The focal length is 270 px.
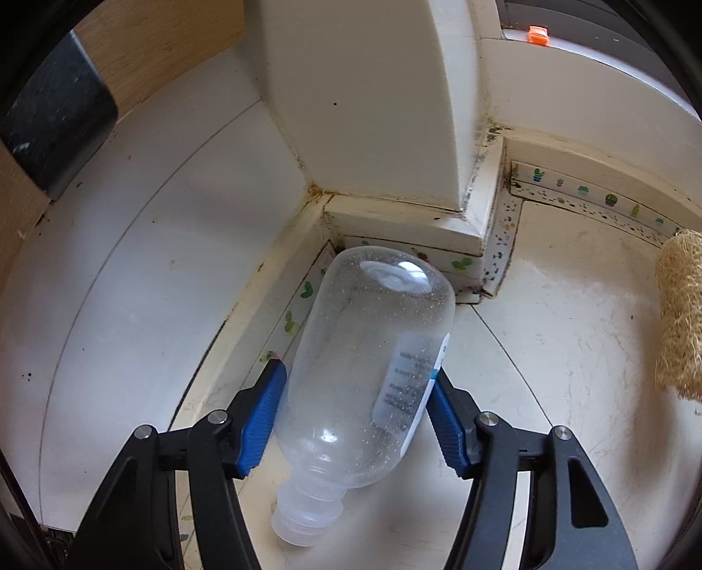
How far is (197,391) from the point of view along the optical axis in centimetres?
11.1

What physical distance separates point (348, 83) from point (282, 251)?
0.296 feet

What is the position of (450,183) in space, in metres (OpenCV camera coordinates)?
(0.043, -0.048, 0.102)

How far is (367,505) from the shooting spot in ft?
0.318

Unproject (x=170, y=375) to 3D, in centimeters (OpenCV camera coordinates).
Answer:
(-8.4, 3.7, 10.3)

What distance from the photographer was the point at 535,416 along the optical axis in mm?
93

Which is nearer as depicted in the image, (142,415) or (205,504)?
(205,504)

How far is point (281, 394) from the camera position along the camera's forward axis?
0.090 m

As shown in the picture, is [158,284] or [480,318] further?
[480,318]

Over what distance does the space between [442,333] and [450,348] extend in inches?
1.93

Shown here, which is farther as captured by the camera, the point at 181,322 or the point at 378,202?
the point at 378,202

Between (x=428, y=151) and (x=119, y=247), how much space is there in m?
0.124

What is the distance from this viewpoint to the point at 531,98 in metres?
0.108

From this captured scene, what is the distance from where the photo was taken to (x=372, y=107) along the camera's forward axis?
3.35 inches

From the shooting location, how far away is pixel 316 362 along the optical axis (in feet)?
0.270

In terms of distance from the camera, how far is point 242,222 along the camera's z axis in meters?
0.119

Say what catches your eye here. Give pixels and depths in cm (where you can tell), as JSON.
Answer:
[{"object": "white floor", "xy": [549, 351], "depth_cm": 10.5}, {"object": "empty clear plastic bottle", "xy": [369, 368]}]

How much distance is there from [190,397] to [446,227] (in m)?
0.145
